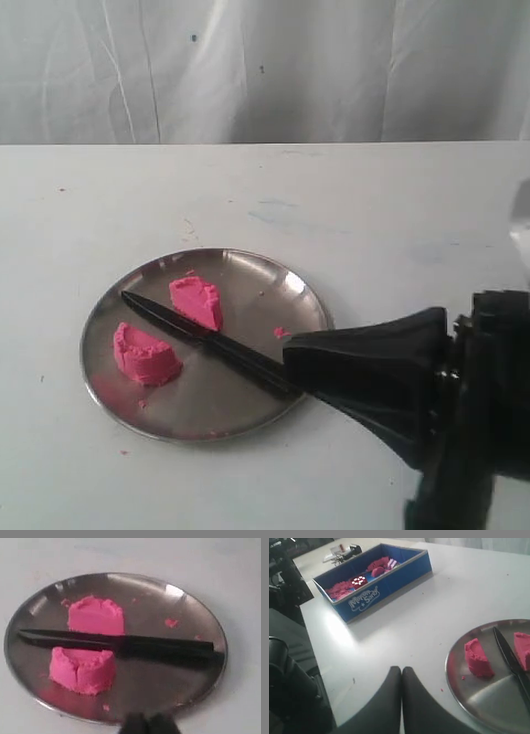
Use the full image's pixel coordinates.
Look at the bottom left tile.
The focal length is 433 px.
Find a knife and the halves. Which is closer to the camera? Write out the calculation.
Knife: at (127, 643), depth ~ 51.0 cm
Halves: at (84, 670), depth ~ 44.7 cm
Compare the depths: 44.7 < 51.0
Answer: halves
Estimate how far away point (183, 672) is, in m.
0.501
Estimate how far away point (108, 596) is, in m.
0.594
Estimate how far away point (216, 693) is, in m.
0.483
